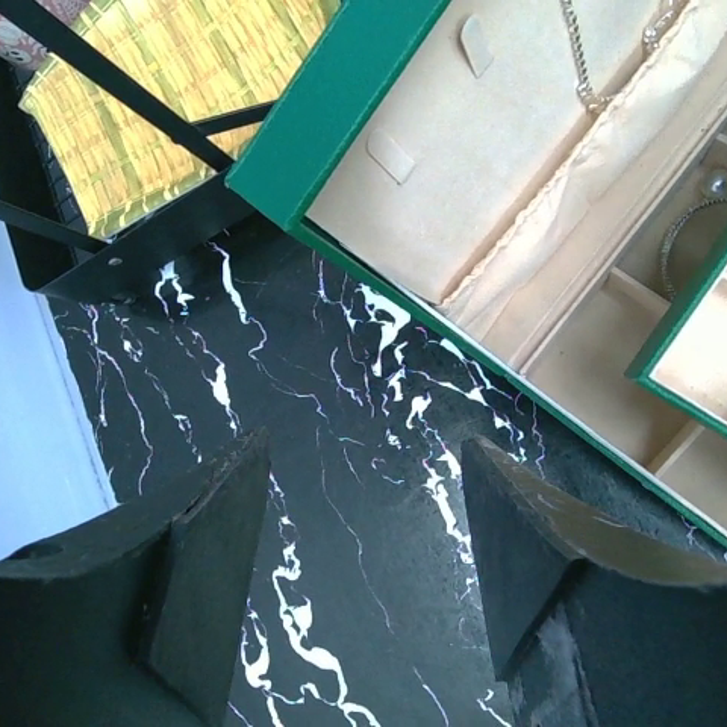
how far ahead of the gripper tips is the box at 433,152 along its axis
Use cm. 10.3 cm
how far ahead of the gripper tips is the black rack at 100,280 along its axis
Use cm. 20.6 cm
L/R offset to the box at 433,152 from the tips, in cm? 2.3 cm right
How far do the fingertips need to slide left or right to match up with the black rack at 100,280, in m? 0.173 m left
